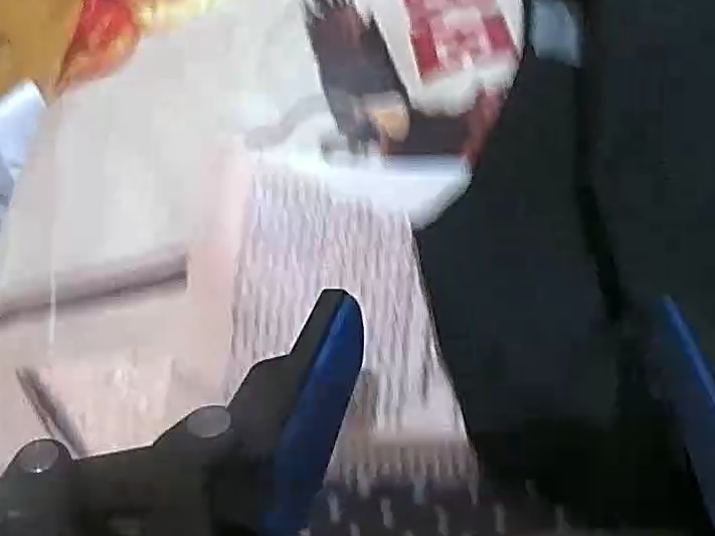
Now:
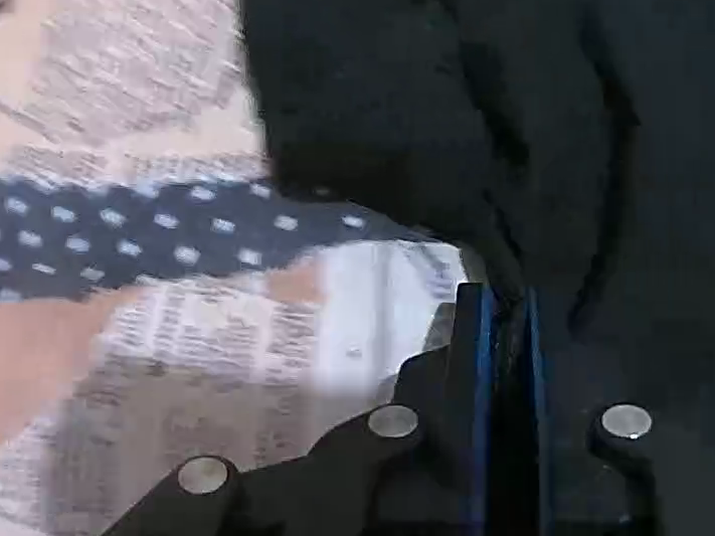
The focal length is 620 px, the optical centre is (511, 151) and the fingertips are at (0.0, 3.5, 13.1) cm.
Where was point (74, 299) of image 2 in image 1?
out of view
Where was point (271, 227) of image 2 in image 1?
[484, 514]
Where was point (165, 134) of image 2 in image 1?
[369, 422]
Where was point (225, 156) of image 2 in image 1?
[431, 445]
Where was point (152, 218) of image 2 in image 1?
[373, 508]
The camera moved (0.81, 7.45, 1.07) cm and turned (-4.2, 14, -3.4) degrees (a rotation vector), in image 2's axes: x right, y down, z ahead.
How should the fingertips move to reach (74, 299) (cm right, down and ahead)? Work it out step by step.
In image 1: out of view, so can't triangulate
Depth by eye ≈ 12.2 cm
Right of the camera ≈ -10.8 cm
Down from the camera ≈ 3.7 cm
From the fingertips = (right, down, depth) − fingertips = (-10.8, 3.7, 12.2) − (0.0, 3.5, 13.1) = (-10.8, 0.2, -0.9) cm
If I closed now, would that point be between the fingertips? no
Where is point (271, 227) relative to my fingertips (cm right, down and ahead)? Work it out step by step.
In image 1: (484, 514)
Lens distortion: too large to triangulate
Depth by eye ≈ 14.5 cm
Right of the camera ≈ -6.0 cm
Down from the camera ≈ 1.9 cm
From the fingertips = (right, down, depth) − fingertips = (-6.0, 1.9, 14.5) − (0.0, 3.5, 13.1) = (-6.0, -1.6, 1.4) cm
If I closed now, would that point be between the fingertips? no
